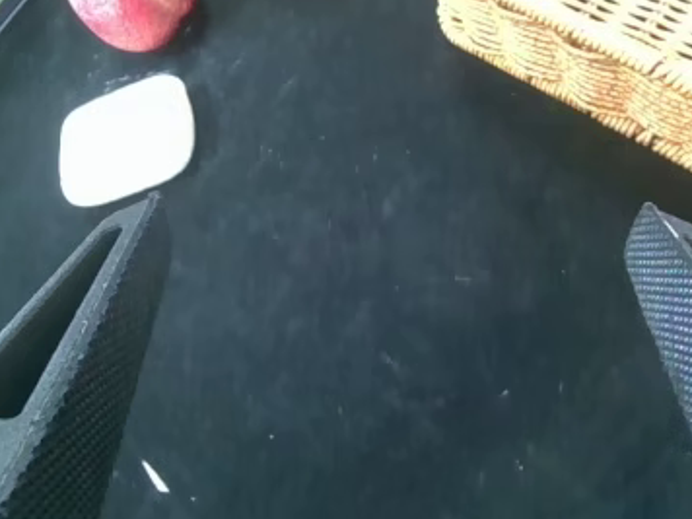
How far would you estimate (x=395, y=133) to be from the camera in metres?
0.317

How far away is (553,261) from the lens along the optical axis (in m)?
0.270

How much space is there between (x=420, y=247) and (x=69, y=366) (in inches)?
8.77

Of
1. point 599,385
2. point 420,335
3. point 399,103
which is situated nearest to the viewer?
point 599,385

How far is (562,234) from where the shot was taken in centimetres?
27.2

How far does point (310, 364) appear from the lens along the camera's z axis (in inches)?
11.88

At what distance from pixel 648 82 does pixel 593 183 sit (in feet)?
0.187

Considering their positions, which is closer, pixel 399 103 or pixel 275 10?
pixel 399 103

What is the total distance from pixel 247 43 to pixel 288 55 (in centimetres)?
3.1

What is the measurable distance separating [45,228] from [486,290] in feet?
0.910

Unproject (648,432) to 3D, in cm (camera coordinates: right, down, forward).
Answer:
(11.6, 6.6, 24.0)

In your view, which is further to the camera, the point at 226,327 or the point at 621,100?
the point at 226,327

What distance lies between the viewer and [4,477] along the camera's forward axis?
7.1cm

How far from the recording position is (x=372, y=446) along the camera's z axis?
279 mm

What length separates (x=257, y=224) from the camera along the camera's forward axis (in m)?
0.334

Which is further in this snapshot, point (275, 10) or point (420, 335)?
point (275, 10)

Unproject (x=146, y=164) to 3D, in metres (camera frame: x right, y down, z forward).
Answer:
(-0.116, -0.056, 0.370)

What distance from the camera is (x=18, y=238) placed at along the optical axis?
1.317 feet

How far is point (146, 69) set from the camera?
1.298 feet

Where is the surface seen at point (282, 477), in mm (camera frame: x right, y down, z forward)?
(-29, 100, 292)

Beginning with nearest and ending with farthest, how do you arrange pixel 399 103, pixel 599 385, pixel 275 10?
pixel 599 385, pixel 399 103, pixel 275 10

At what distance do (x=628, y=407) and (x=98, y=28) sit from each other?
1.127ft

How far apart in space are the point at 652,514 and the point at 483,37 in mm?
212
